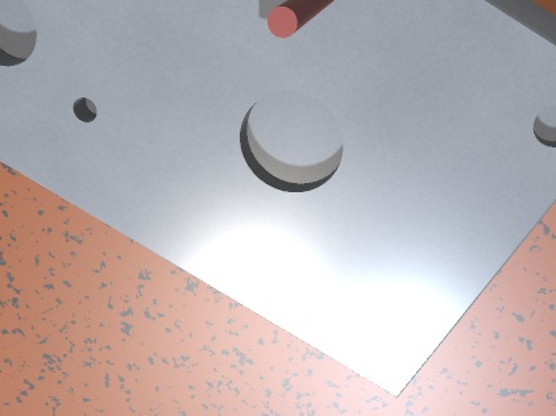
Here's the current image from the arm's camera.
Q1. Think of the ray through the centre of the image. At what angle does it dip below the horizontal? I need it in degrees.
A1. 63°.

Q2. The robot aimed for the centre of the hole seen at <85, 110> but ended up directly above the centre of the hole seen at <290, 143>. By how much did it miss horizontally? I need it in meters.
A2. 0.044 meters.

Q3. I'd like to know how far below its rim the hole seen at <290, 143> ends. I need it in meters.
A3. 0.005 meters.

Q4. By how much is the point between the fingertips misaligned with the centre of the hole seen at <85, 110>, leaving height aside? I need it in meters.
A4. 0.082 meters.

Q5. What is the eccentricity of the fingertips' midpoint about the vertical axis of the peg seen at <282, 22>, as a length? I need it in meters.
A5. 0.063 meters.

